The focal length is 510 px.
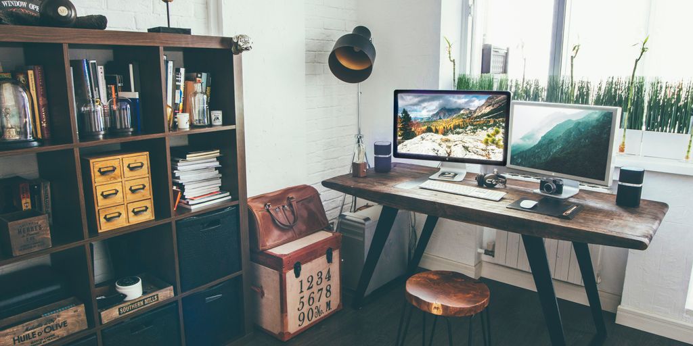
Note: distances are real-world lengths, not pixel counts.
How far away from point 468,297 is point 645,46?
1771mm

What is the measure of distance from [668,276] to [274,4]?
8.53 feet

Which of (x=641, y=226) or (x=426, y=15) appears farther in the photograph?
(x=426, y=15)

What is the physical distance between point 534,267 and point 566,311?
91 cm

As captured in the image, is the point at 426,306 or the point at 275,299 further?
the point at 275,299

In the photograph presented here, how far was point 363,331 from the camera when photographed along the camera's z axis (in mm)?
2764

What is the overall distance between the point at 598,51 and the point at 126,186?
2.59 m

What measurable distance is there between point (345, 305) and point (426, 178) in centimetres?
91

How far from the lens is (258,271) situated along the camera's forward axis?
2.71 meters

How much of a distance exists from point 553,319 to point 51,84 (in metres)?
2.28

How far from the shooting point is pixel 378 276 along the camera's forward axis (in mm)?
3162

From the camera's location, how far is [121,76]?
7.36 feet

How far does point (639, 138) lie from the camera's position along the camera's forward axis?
280 centimetres

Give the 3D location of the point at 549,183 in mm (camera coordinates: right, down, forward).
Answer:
(982, 51, 2455)

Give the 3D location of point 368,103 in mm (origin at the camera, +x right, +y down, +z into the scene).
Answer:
(159, -508, 3672)

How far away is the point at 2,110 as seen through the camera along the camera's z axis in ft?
5.97

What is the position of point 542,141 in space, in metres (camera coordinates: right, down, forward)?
(0.98, -0.16, 2.54)

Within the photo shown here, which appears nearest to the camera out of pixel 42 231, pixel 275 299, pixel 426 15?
pixel 42 231

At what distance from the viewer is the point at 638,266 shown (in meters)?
2.66

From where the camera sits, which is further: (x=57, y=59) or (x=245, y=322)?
(x=245, y=322)

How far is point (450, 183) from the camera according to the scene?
276cm

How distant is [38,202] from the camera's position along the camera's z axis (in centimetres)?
208

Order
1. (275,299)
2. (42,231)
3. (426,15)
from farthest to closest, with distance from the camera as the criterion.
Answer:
(426,15) > (275,299) > (42,231)
